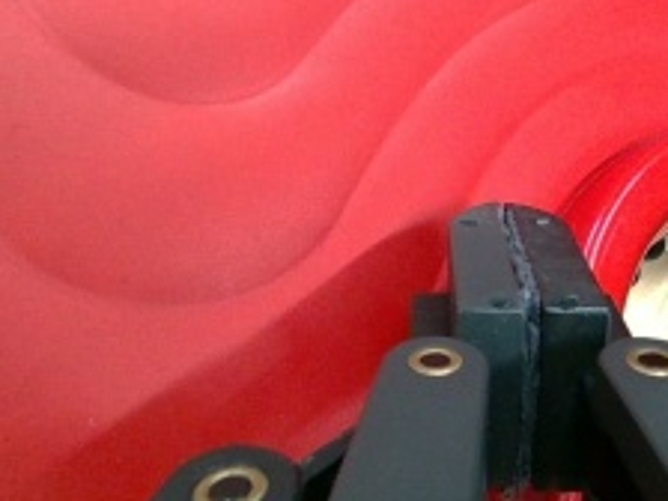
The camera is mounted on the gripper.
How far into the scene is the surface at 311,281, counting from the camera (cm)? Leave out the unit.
10.5
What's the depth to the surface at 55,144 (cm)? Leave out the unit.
9.3
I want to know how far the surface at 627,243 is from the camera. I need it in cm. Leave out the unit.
11.1
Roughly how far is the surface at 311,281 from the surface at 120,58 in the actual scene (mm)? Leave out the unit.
42
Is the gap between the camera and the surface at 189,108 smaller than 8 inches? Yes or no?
yes
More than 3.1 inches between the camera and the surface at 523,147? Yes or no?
yes
